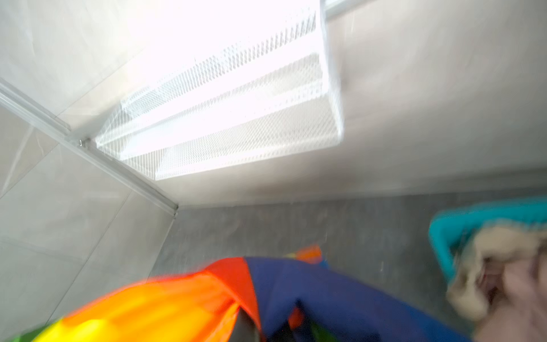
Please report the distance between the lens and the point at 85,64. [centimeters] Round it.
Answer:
Around 38 centimeters.
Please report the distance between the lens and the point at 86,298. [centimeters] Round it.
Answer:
Around 60 centimeters.
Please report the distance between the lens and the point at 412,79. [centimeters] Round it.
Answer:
Around 27 centimeters.
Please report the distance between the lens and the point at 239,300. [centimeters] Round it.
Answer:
Around 7 centimeters.
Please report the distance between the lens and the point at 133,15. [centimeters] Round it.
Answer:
Around 29 centimeters.
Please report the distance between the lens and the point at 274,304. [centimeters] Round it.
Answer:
Around 7 centimeters.
